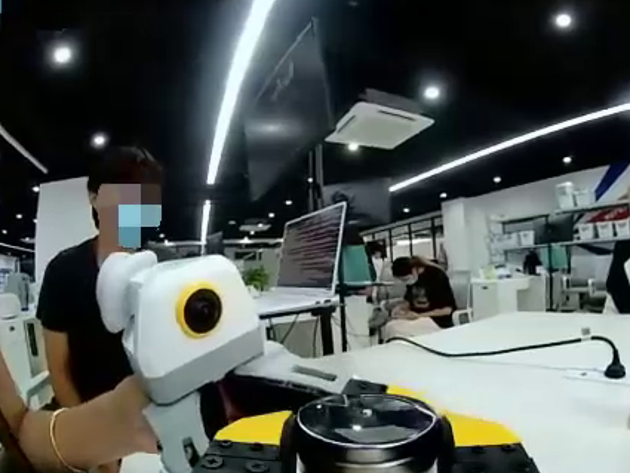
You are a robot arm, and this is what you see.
Prompt: Give me the depth of the spot at (279, 292). Answer in meters.
Response: 0.98

Prompt: How far apart are the spot at (372, 208) and the spot at (443, 280) in real space, point to point? Answer in meters.
Response: 0.85

Prompt: The spot at (445, 71) — depth? Answer in meters.
Response: 2.69

